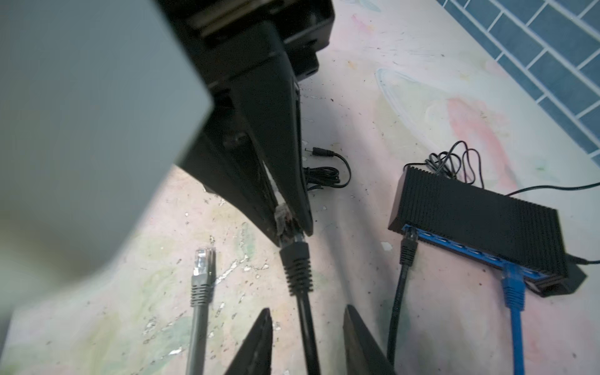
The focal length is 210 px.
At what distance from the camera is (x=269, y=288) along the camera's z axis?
0.184m

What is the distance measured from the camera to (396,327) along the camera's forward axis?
0.582 feet

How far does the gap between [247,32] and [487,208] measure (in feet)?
0.826

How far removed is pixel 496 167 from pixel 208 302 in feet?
1.279

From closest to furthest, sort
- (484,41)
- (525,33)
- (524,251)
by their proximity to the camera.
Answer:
(524,251)
(525,33)
(484,41)

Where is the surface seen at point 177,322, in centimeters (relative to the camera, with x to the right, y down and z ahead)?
(-10.0, 9.2, 16.5)

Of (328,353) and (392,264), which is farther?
(392,264)

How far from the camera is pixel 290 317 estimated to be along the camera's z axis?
0.177 metres

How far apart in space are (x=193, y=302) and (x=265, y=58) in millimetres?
171

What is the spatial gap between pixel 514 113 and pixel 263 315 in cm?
50.2

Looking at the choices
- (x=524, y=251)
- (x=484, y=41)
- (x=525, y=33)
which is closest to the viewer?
(x=524, y=251)

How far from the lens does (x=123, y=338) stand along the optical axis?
0.156 metres

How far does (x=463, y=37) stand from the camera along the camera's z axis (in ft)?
1.522

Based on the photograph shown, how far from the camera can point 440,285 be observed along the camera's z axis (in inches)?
8.22

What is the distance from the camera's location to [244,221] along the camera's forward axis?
0.683 feet

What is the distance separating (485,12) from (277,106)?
2.238 feet

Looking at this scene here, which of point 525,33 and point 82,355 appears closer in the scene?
point 82,355

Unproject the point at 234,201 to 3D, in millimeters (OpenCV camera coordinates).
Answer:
(-32, 2, 94)

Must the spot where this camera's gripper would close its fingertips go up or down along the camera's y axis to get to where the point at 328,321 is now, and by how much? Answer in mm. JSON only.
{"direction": "down", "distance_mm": 49}

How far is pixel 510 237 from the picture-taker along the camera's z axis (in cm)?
19.3

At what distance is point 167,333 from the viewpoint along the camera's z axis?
16.1 cm

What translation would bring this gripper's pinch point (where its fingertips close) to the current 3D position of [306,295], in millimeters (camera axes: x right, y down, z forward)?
(2, -7, 3)

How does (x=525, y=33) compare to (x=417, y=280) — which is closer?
(x=417, y=280)

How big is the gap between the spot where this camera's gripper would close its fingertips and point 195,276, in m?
0.118

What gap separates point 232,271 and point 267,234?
99mm

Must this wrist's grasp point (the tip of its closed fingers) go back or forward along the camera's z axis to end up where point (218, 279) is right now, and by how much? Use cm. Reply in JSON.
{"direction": "forward", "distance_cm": 8.8}

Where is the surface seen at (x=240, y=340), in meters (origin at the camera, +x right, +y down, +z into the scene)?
(-0.051, 0.106, 0.165)
